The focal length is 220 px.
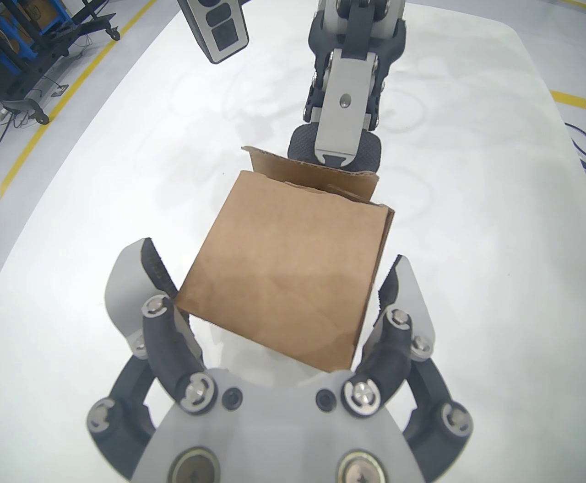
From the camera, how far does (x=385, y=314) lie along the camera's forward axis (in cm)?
8.5

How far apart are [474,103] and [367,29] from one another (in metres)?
0.26

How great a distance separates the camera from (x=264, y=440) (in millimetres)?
49

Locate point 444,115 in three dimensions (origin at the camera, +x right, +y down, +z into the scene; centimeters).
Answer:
(18.5, -14.6, 23.5)

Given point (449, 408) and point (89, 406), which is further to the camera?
point (89, 406)

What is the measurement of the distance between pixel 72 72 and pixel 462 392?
2679mm

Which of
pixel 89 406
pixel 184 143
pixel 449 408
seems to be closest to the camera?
pixel 449 408

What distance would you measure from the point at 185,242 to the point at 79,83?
2.20 m

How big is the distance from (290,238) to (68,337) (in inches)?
8.19

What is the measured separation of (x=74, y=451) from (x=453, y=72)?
54.6 centimetres

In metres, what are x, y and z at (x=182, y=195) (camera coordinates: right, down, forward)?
(-0.096, -0.049, 0.215)

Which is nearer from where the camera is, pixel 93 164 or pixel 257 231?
pixel 257 231

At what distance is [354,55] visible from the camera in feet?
0.30

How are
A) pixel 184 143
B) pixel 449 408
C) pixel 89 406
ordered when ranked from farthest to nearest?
pixel 184 143 > pixel 89 406 > pixel 449 408

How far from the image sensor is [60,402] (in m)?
0.15

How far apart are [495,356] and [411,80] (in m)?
0.31

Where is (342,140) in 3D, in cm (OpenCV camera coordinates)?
(3.0, -5.0, 10.4)

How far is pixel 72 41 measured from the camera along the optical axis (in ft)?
4.86

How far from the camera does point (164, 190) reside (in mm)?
219

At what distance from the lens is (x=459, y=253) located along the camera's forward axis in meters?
0.18

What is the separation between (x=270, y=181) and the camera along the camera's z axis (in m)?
0.12

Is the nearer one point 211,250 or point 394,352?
point 394,352

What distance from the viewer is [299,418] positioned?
0.174 feet
